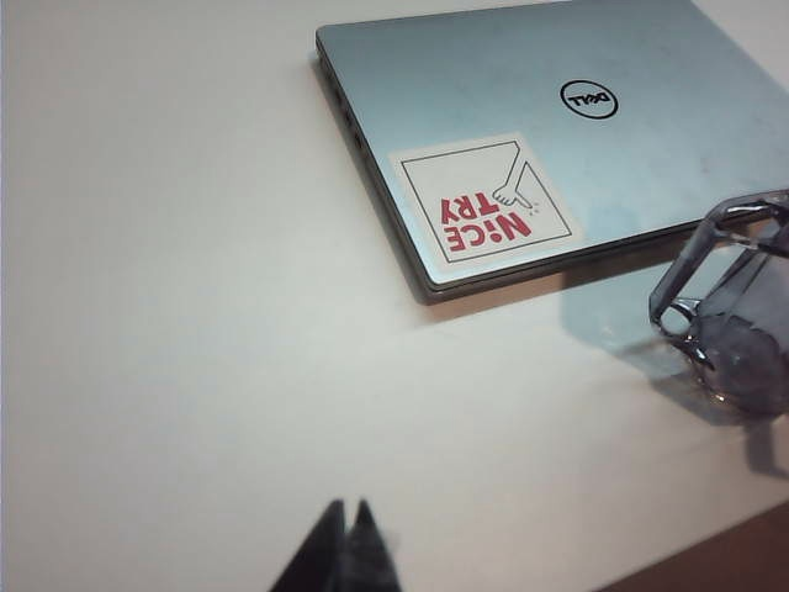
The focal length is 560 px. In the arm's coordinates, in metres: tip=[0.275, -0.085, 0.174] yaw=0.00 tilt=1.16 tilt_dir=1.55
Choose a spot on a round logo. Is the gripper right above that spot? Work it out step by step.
Round logo: pixel (584, 98)
Going straight down, the gripper lands: below the picture
Gap right in the picture ~ 0.134 m
Gap up in the picture ~ 0.316 m
Picture right, in the arm's axes = (cos(yaw), sin(yaw)) = (cos(0.00), sin(0.00)) = (1.000, 0.000)
Picture up, in the arm's axes = (-sin(yaw), cos(yaw)) = (0.000, 1.000)
Move = gap right * picture right + gap up * picture up = 0.134 * (1.000, 0.000) + 0.316 * (0.000, 1.000) = (0.134, 0.316) m
Target = tip + move = (0.275, -0.085) + (0.134, 0.316) = (0.409, 0.231) m
Distance to move = sqrt(0.134**2 + 0.316**2) = 0.343 m
Lined up (within 0.02 m)? 0.343 >= 0.02, so no
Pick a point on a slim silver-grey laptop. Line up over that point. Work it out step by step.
Slim silver-grey laptop: pixel (538, 138)
Going straight down, the gripper lands: below the picture
Gap right in the picture ~ 0.097 m
Gap up in the picture ~ 0.271 m
Picture right, in the arm's axes = (cos(yaw), sin(yaw)) = (cos(0.00), sin(0.00)) = (1.000, 0.000)
Picture up, in the arm's axes = (-sin(yaw), cos(yaw)) = (0.000, 1.000)
Move = gap right * picture right + gap up * picture up = 0.097 * (1.000, 0.000) + 0.271 * (0.000, 1.000) = (0.097, 0.271) m
Target = tip + move = (0.275, -0.085) + (0.097, 0.271) = (0.372, 0.186) m
Distance to move = sqrt(0.097**2 + 0.271**2) = 0.288 m
Lined up to begin with (within 0.02 m)? 0.288 >= 0.02, so no
